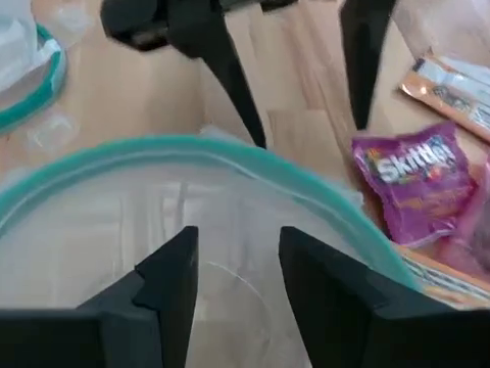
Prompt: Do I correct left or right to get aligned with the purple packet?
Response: Right.

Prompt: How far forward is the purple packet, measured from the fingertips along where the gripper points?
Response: About 112 mm.

